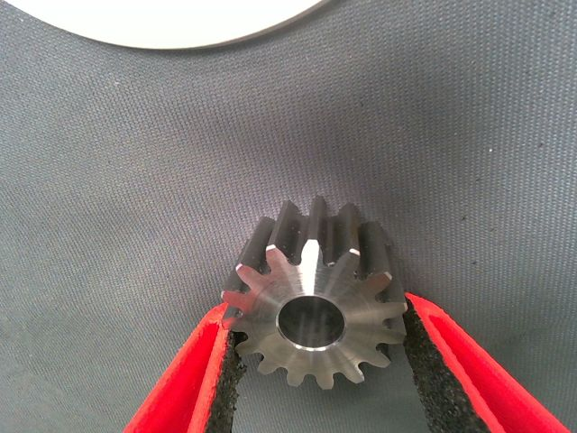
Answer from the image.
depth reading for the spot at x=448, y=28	2.8 in
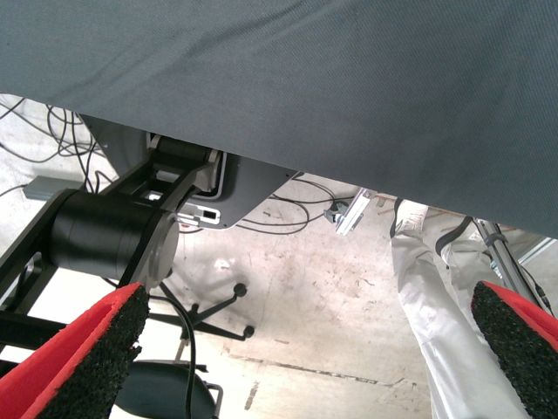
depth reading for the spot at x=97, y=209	19.1 in
